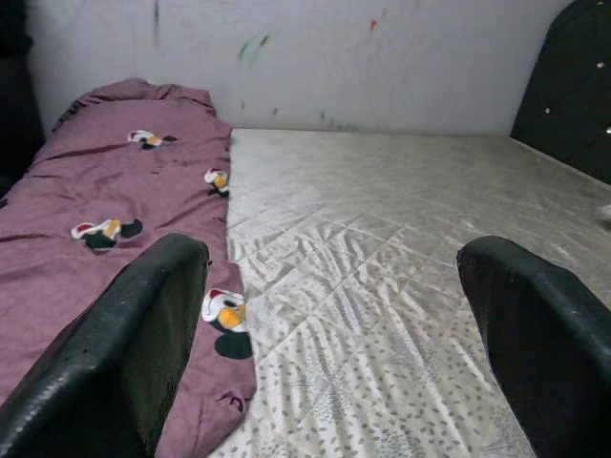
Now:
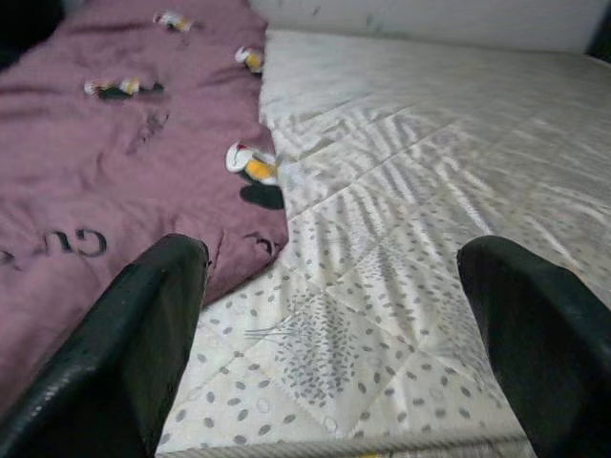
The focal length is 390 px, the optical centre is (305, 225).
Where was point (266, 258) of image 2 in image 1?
[239, 416]
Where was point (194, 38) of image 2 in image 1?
[166, 155]
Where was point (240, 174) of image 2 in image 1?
[214, 324]
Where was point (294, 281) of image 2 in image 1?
[262, 432]
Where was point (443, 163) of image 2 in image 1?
[385, 285]
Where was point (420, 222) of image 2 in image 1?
[365, 355]
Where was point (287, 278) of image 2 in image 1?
[257, 430]
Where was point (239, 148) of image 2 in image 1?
[212, 295]
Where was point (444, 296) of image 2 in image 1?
[383, 433]
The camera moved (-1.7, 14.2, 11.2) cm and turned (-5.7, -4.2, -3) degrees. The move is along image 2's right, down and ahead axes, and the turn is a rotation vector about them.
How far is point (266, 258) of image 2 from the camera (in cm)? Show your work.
In image 1: (239, 416)
Lens distortion: small
Corrected for the turn = (239, 416) rotated by (5.7, 4.2, 3) degrees = (262, 366)
Disparity in y = 366 − 258 = 108 px
Pixels from centre = 366 − 225 = 141 px
Depth = (focal length × move down − pixels from centre × move ahead) / disparity = (390 × 14.2 − 141 × 11.2) / 108 = (5538 − 1579.2) / 108 = 3958.8 / 108 = 36.7 cm
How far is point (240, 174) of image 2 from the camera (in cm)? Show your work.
In image 1: (214, 324)
Lens distortion: small
Corrected for the turn = (214, 324) rotated by (5.7, 4.2, 3) degrees = (241, 279)
Disparity in y = 279 − 174 = 105 px
Pixels from centre = 279 − 225 = 54 px
Depth = (focal length × move down − pixels from centre × move ahead) / disparity = (390 × 14.2 − 54 × 11.2) / 105 = (5538 − 604.8) / 105 = 4933.2 / 105 = 47.0 cm
